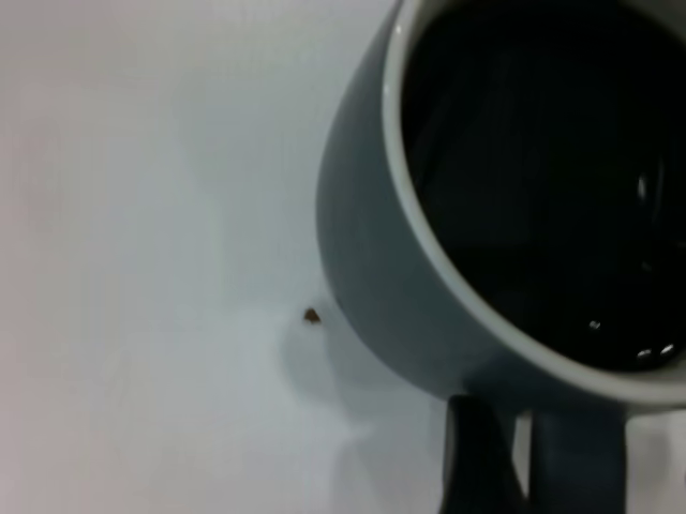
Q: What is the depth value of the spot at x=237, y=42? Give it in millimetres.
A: Relative to the camera, the spot at x=237, y=42 sits at a depth of 198 mm.
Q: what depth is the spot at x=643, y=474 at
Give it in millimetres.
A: The spot at x=643, y=474 has a depth from the camera of 193 mm.
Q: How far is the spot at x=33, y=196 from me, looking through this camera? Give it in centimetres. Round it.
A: The spot at x=33, y=196 appears at a camera distance of 19 cm.
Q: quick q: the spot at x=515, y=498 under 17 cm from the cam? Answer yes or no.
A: yes
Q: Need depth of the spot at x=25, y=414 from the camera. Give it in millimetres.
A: The camera is separated from the spot at x=25, y=414 by 177 mm.
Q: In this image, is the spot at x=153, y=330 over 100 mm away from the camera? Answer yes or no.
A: yes
